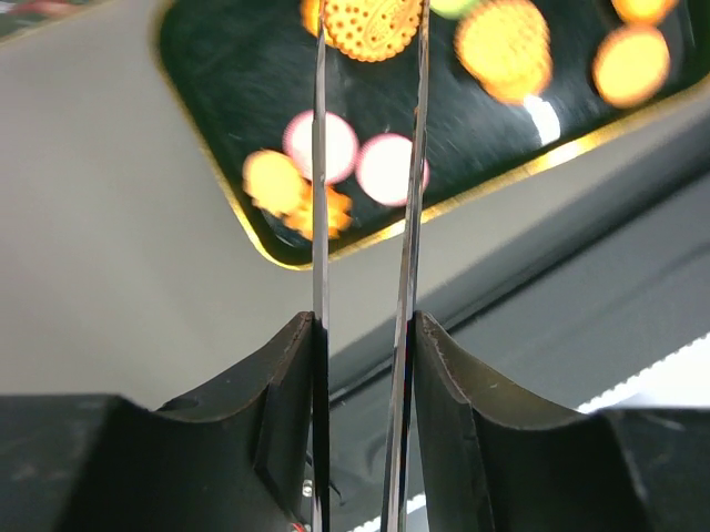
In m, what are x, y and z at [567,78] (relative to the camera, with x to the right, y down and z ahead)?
(0.131, -0.120, 0.273)

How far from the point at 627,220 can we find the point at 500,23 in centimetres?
16.7

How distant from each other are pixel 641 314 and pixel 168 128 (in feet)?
1.206

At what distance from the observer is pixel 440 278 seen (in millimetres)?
324

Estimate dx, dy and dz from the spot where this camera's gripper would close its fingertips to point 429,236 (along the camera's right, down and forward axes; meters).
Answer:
(0.049, -0.041, 0.164)

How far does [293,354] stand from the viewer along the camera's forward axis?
0.341ft

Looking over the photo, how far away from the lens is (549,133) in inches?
11.19

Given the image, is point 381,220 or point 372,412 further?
point 372,412

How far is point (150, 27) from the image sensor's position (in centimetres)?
26.9

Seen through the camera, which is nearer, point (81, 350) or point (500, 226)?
point (500, 226)

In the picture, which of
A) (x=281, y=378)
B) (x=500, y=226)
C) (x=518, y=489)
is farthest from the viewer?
(x=500, y=226)

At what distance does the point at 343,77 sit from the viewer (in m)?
0.274

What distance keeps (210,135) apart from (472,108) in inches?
6.70

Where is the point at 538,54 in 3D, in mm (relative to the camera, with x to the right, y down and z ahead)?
(103, -123, 250)

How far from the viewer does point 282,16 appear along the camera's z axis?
26.4 centimetres

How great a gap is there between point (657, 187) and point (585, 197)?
0.173ft

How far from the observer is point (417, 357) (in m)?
0.126

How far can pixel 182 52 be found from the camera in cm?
27.0

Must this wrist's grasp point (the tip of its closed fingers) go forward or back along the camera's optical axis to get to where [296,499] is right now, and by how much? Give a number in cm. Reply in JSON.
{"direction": "back", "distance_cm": 4.3}

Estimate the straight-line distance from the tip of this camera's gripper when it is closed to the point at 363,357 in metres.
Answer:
0.207

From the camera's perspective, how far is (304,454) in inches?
4.60

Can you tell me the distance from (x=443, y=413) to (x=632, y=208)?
0.298 metres

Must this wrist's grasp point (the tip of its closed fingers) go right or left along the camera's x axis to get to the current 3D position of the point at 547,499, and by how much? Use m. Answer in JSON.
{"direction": "right", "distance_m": 0.019}

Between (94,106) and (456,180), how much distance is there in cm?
24.7

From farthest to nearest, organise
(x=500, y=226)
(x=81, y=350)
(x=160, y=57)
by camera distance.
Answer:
(x=81, y=350) > (x=500, y=226) > (x=160, y=57)

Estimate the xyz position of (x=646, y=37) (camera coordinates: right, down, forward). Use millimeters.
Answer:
(171, -138, 256)

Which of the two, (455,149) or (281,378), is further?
(455,149)
